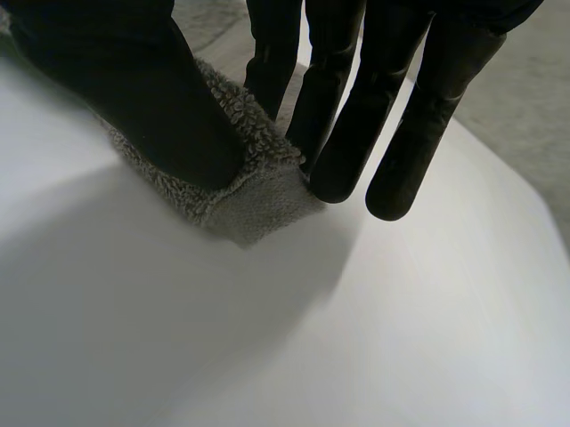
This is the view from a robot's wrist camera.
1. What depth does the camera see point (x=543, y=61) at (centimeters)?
That's 49.3 cm.
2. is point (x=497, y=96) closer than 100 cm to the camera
Yes.
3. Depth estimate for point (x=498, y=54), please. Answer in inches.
Close to 20.1 in.
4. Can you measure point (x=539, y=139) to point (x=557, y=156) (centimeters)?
Straight line: 3.8 cm.
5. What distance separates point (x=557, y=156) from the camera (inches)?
The depth is 21.0 in.
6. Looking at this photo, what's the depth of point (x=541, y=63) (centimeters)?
Point (x=541, y=63) sits about 49.4 cm away.
